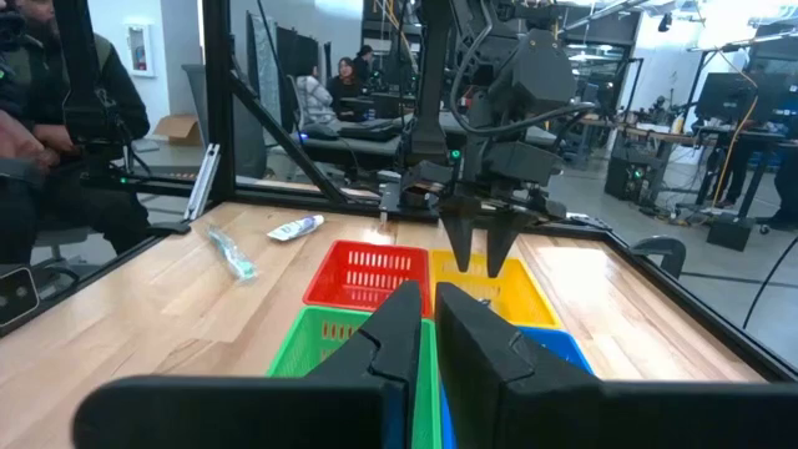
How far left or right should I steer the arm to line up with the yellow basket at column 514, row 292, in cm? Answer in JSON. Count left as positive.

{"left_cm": -12.6}

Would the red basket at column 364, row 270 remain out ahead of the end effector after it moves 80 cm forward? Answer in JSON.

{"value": false}

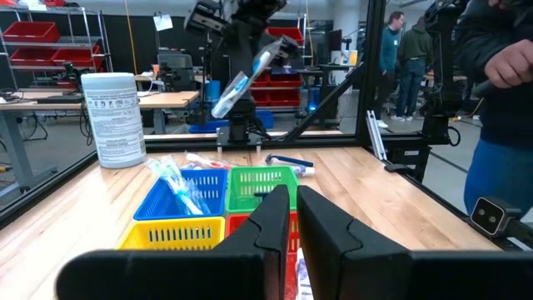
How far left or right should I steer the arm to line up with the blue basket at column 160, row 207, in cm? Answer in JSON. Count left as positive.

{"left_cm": 17.1}

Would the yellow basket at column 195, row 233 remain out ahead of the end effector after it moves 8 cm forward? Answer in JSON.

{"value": true}

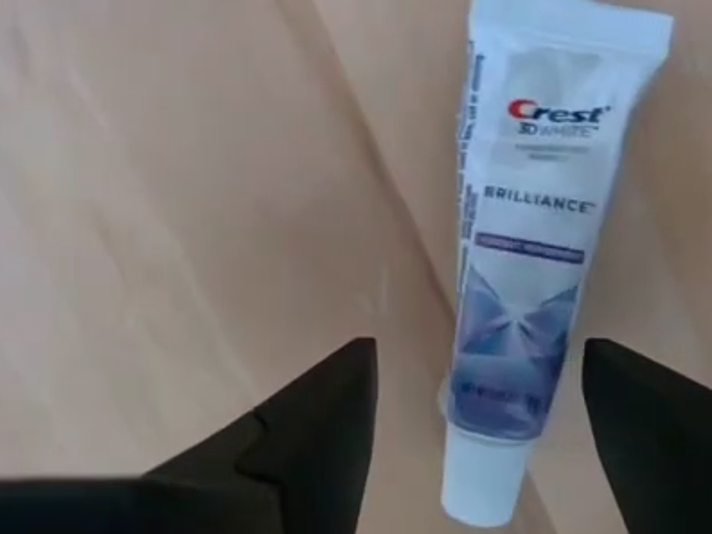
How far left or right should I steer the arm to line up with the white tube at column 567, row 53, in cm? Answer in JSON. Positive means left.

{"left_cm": -1.4}

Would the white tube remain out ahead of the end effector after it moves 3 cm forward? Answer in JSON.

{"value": false}

